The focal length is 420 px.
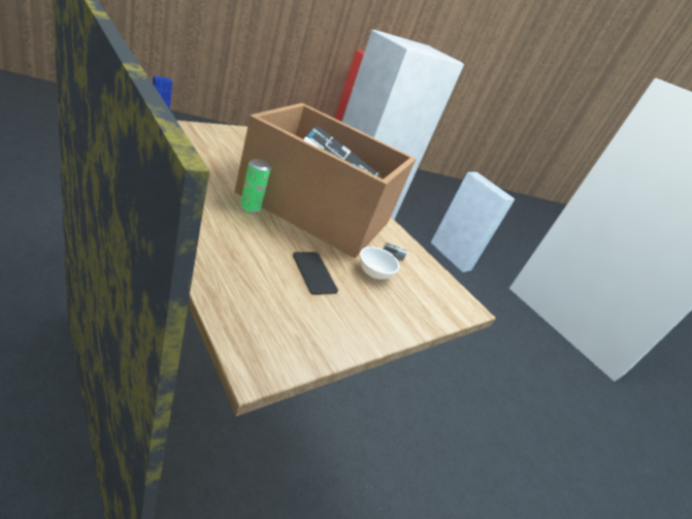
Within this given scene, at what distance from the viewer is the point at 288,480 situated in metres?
1.44

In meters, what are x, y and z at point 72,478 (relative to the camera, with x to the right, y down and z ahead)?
(-0.788, 0.627, 1.253)

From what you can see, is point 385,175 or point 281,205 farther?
point 385,175

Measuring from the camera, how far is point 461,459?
5.627ft

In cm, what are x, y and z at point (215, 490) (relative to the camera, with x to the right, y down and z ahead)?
(-40.7, 71.4, 134.5)

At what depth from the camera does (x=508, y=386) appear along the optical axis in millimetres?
2139

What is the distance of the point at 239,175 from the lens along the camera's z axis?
1112mm

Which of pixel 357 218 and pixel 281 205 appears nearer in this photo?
pixel 357 218

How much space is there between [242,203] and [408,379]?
1257 mm

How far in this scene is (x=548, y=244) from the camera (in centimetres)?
265.6

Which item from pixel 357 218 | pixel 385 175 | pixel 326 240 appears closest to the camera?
pixel 357 218

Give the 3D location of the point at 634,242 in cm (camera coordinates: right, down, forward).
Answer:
(156.8, -9.3, 227.3)

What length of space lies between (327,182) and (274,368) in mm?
474

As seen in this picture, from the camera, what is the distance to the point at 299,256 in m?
0.99

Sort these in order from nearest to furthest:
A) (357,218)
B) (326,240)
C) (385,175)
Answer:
(357,218) < (326,240) < (385,175)

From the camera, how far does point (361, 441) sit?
163.9 centimetres

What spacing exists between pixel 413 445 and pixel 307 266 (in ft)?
3.54

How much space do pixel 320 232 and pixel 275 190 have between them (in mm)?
158

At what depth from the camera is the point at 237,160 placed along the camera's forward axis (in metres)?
1.30

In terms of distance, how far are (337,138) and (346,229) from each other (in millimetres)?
327

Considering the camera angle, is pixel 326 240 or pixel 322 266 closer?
pixel 322 266

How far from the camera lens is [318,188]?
103.0cm

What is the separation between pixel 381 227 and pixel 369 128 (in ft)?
3.59
